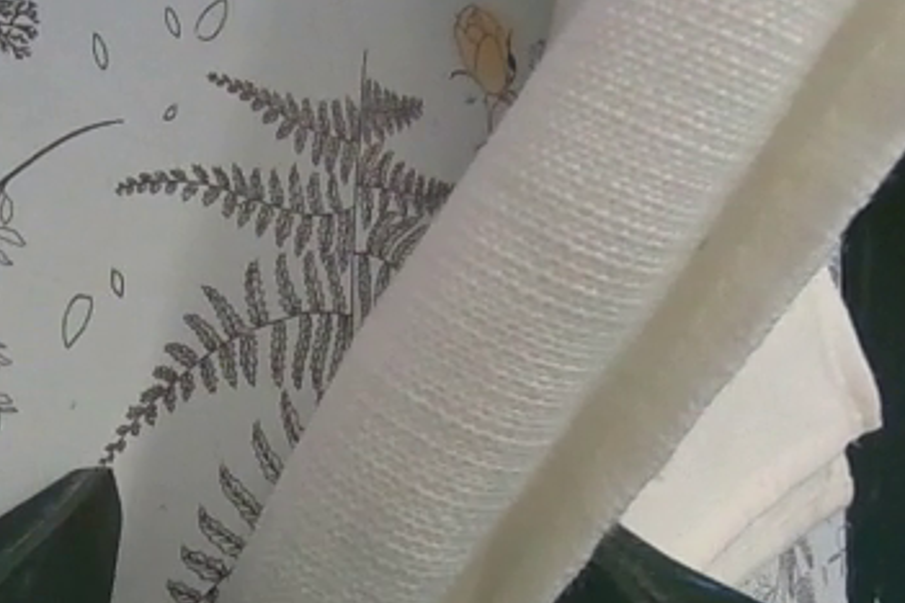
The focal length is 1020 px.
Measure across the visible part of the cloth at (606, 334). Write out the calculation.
Physical span ~ 3.3 cm
Edges: (441, 217), (708, 406)
Apparent span = sqrt((708 - 441)**2 + (406 - 217)**2) = 327 px
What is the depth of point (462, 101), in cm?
21.0
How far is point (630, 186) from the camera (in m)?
0.092
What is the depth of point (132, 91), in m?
0.164
